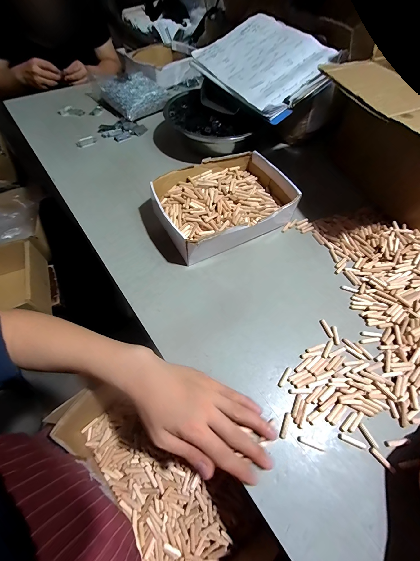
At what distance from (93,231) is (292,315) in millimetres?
384

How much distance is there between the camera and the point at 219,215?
0.443 meters

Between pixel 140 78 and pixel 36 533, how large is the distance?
2.837 ft

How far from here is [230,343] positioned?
347 mm

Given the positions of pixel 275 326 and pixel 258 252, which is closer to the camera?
pixel 275 326

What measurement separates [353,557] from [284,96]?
2.301 feet

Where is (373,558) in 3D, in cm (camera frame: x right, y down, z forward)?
(16.2, 27.5, 23.7)

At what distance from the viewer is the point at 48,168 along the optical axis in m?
0.535

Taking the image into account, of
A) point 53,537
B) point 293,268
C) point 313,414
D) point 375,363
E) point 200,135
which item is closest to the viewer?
point 53,537

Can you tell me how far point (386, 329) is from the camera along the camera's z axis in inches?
14.32

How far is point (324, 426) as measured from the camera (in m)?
0.297

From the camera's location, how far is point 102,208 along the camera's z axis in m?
0.486

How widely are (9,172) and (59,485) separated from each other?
101.1 centimetres

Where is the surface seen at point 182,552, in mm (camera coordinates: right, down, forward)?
(-38, 369, 326)

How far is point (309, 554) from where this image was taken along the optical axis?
0.240 metres

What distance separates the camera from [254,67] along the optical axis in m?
0.526

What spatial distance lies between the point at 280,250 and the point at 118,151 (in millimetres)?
476

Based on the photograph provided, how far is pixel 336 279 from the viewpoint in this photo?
41.4cm

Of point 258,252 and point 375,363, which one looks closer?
point 375,363

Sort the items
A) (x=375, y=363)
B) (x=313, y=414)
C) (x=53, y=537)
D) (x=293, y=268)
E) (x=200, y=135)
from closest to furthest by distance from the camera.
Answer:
(x=53, y=537), (x=313, y=414), (x=375, y=363), (x=293, y=268), (x=200, y=135)

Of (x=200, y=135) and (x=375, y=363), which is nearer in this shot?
(x=375, y=363)

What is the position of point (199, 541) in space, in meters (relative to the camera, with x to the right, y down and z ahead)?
(-0.015, 0.361, 0.332)

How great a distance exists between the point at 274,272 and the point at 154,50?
35.40 inches
